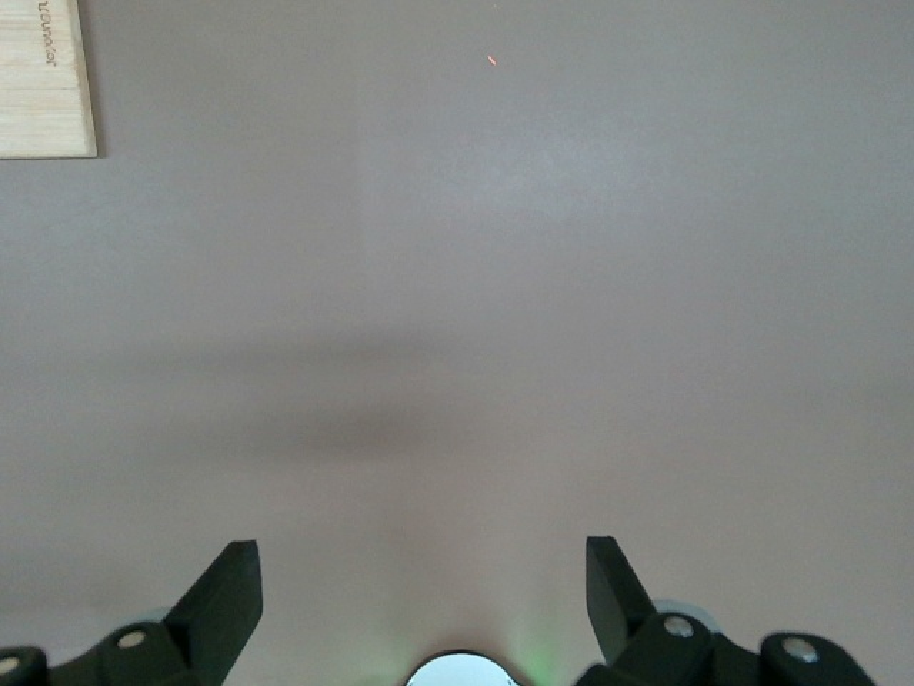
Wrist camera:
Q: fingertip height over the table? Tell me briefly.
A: The drop is 45.5 centimetres.
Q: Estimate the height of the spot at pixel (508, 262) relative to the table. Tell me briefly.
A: Its height is 0.0 centimetres.
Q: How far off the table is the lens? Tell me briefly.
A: The camera is at 60.5 centimetres.
